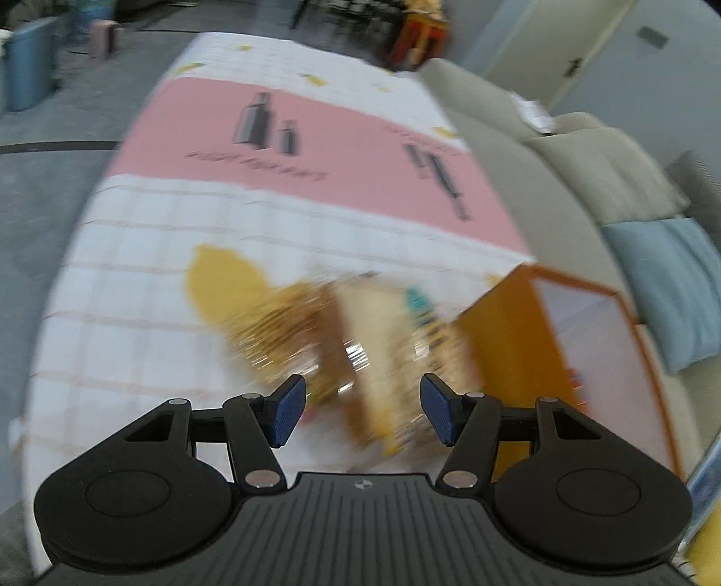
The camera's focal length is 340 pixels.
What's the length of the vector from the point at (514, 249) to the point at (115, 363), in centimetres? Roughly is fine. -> 53 centimetres
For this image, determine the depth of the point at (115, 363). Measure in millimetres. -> 187 millimetres
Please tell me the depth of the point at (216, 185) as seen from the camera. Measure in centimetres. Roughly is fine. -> 31 centimetres
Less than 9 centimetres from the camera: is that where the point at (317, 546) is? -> Yes
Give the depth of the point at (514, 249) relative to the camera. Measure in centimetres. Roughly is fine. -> 49 centimetres
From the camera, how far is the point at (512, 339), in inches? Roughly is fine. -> 9 inches
